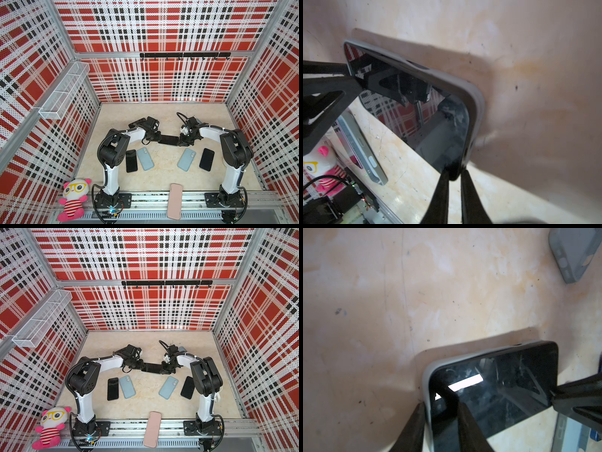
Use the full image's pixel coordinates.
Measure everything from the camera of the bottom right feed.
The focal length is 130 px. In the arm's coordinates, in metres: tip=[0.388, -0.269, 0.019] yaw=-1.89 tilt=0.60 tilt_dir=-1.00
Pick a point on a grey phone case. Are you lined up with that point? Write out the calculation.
Grey phone case: at (426, 381)
Where the gripper would land if it went straight down: (440, 411)
Offset right in the image ~ -0.011 m
Offset up in the image ~ 0.024 m
Image right, in the arm's axes = (cos(yaw), sin(yaw)) = (cos(-1.89), sin(-1.89)) = (-0.314, -0.949)
Image up, in the arm's axes = (-sin(yaw), cos(yaw)) = (0.949, -0.314)
Move = offset right * image right + offset up * image up = -0.011 * (-0.314, -0.949) + 0.024 * (0.949, -0.314) = (0.026, 0.003) m
Target = tip + move = (0.388, -0.269) + (0.026, 0.003) = (0.414, -0.266) m
Distance to move = sqrt(0.026**2 + 0.003**2) = 0.026 m
Lined up (within 0.02 m)? 0.026 >= 0.02, so no
